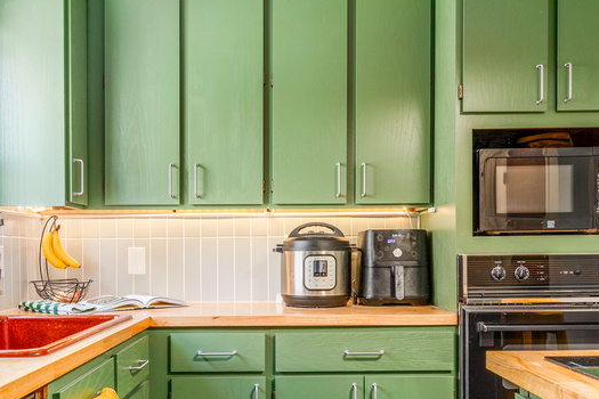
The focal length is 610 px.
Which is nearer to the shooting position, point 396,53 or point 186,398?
point 186,398

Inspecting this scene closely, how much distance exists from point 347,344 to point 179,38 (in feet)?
4.67

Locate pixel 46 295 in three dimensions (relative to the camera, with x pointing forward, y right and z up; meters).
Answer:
(2.65, -1.11, -0.43)

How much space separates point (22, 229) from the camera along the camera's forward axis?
2.62m

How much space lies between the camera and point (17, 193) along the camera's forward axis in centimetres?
235

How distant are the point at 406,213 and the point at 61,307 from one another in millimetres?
1546

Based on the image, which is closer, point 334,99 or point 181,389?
point 181,389

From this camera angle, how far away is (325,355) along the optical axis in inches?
86.0

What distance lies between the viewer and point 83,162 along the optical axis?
8.16 feet

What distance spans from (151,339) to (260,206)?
2.35 ft

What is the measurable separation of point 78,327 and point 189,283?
832 millimetres

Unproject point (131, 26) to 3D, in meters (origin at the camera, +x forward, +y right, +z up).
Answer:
(2.60, -0.68, 0.69)

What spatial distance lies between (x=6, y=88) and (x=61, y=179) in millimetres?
403

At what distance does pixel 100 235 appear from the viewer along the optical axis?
9.28 feet

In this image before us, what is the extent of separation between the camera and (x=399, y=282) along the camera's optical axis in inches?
99.4

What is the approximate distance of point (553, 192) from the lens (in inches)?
89.2

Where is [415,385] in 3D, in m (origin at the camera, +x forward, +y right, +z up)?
(2.16, 0.43, -0.68)

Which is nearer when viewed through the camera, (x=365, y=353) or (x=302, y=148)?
(x=365, y=353)

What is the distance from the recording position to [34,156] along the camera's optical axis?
236cm

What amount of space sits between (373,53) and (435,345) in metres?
1.22

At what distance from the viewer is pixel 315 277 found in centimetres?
244
